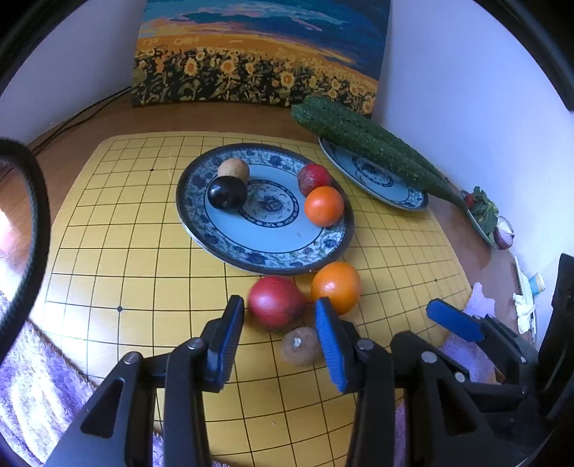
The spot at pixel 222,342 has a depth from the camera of 7.8cm.
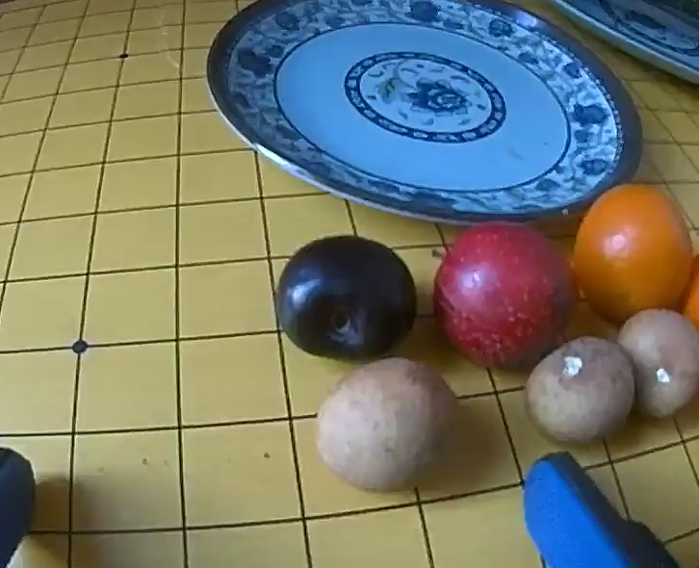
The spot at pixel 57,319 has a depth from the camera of 13.1cm.
